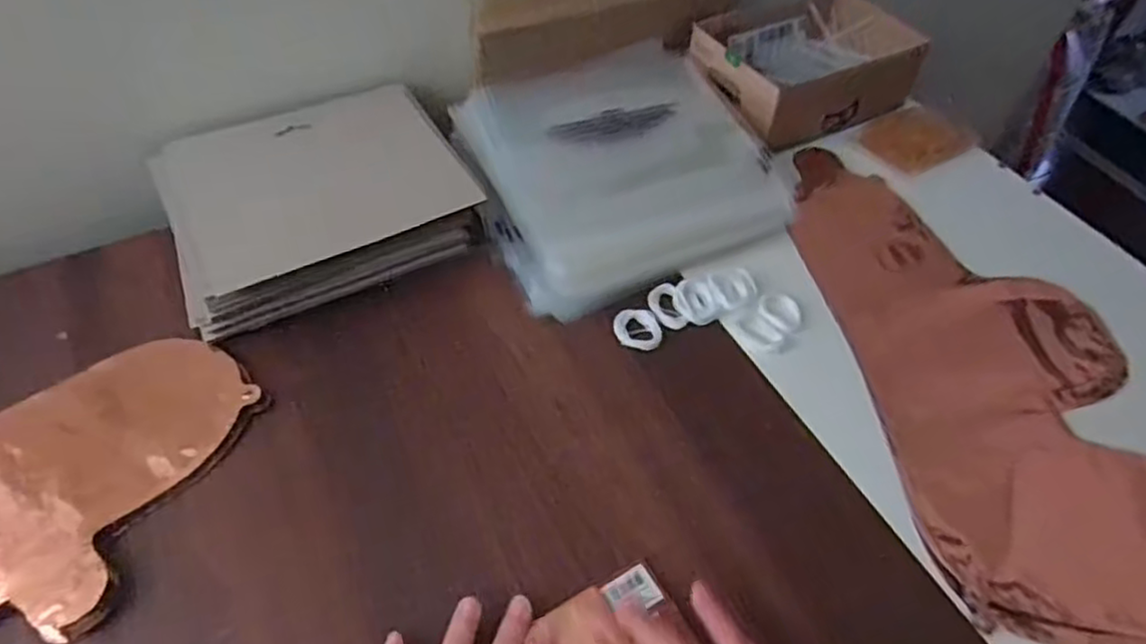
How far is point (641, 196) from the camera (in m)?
0.56
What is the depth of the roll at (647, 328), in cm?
50.4
